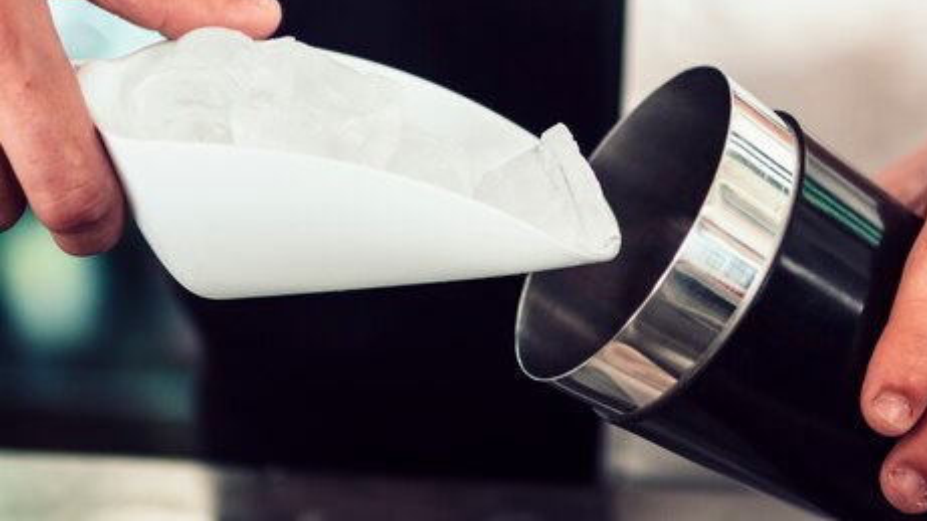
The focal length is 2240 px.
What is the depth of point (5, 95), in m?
0.570
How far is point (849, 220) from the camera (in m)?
0.605
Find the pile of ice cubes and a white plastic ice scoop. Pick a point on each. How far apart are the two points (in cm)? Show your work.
Pile of ice cubes: pixel (346, 125), depth ≈ 59.7 cm
White plastic ice scoop: pixel (332, 174), depth ≈ 56.5 cm
Offset across the image ≈ 1.1 cm
Depth offset = 59.7 − 56.5 = 3.2 cm
Distance = √(offset across the image² + depth offset²) = √(1.1² + 3.2²) = 3.4 cm
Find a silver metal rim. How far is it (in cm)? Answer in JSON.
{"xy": [702, 272], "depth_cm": 57.4}
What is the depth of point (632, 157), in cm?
66.8
